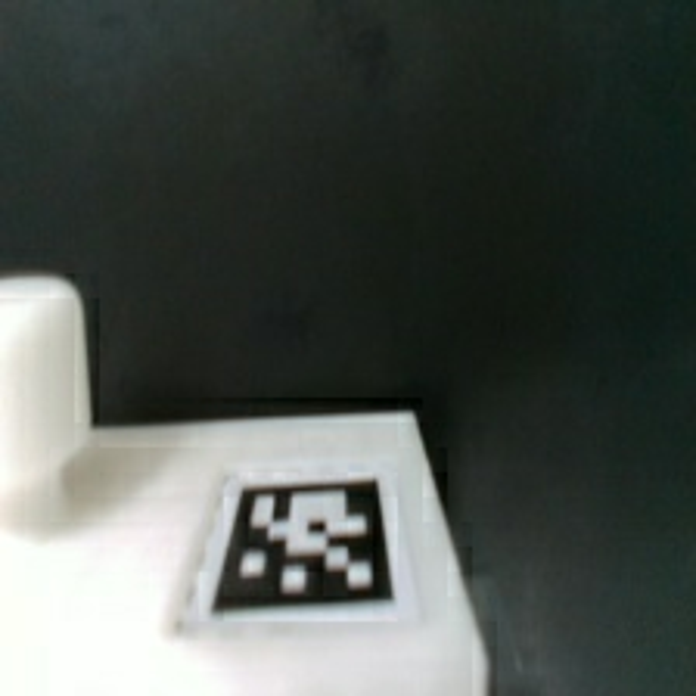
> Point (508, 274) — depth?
Around 3.7 in.
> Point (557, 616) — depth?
Around 4.1 in.
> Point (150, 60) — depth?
Around 3.4 in.
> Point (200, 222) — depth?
Around 3.6 in.
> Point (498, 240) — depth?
Around 3.7 in.
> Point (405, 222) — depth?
Around 3.6 in.
